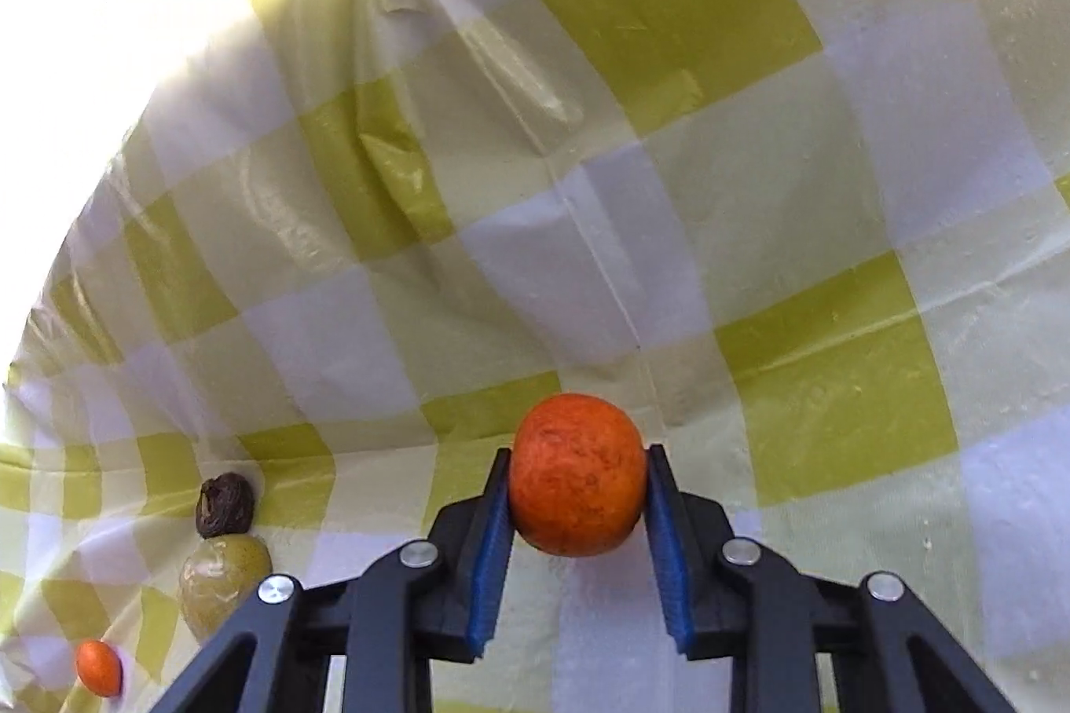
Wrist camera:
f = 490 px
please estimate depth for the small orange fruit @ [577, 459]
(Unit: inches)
~3.9 inches
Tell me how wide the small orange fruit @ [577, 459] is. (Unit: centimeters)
~2.9 centimeters
